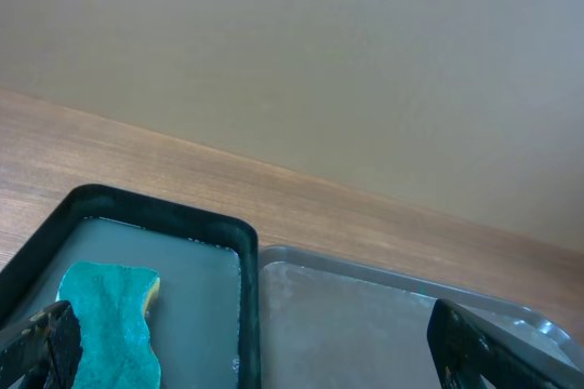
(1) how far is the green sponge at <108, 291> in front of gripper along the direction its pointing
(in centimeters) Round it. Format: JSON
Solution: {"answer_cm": 13}
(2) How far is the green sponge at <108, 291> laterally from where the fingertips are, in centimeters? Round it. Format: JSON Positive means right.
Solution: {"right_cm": -11}
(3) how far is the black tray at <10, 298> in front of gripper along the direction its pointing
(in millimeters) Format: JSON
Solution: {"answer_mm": 118}
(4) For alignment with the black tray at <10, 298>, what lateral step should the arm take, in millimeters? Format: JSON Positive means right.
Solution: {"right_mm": -173}
